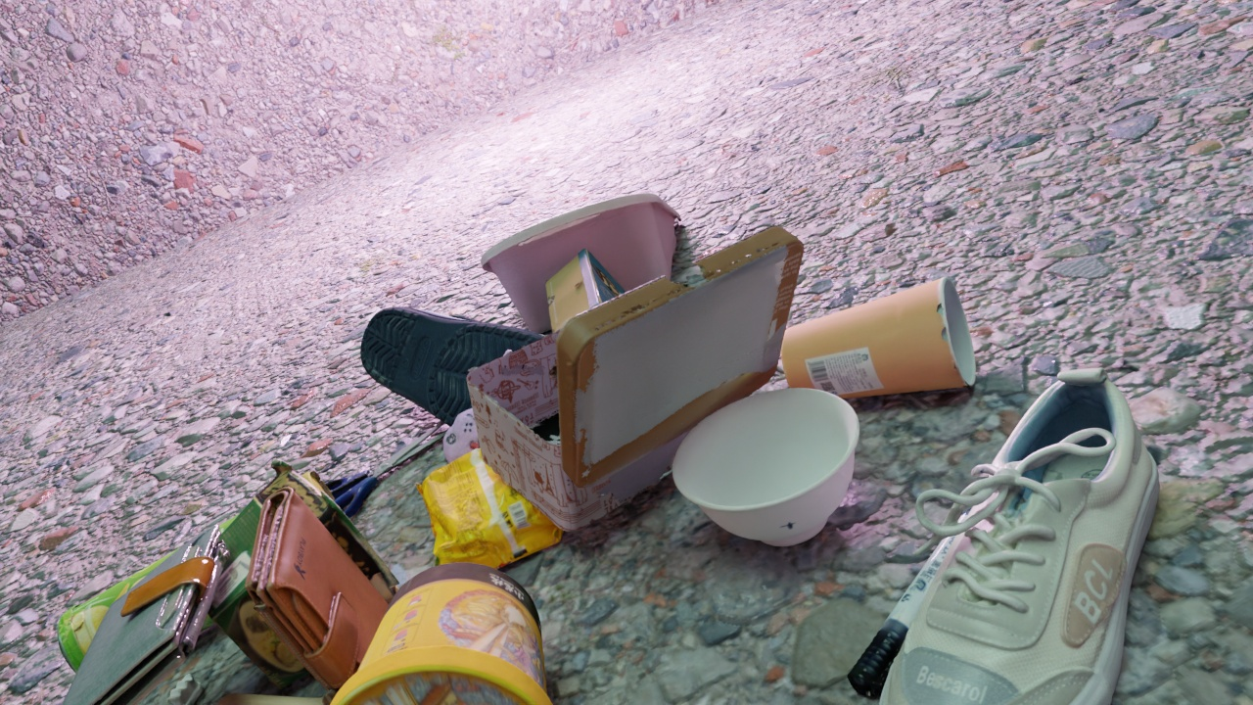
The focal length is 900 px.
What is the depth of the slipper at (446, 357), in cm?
86.5
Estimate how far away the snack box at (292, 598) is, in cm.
63.8
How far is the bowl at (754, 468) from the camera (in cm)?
56.5
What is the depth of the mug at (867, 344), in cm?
65.1
